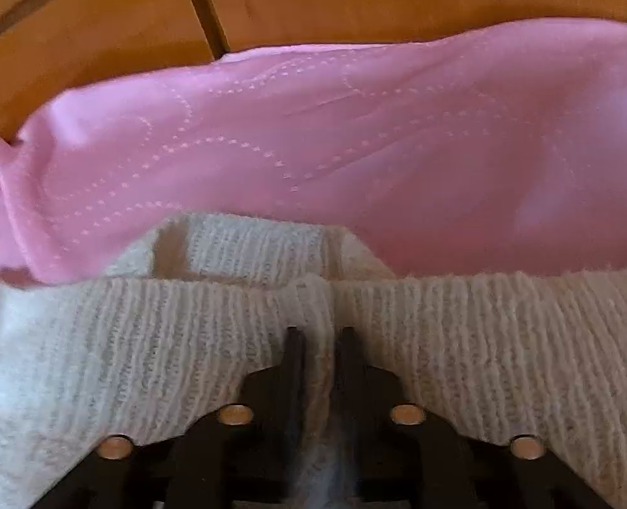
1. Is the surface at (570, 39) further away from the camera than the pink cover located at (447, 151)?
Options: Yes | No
Yes
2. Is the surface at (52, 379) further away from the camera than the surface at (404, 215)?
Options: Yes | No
No
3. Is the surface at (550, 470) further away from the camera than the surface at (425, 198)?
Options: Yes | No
No
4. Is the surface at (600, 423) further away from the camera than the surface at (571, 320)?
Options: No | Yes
No
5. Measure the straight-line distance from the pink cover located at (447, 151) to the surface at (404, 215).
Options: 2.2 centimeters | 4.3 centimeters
4.3 centimeters
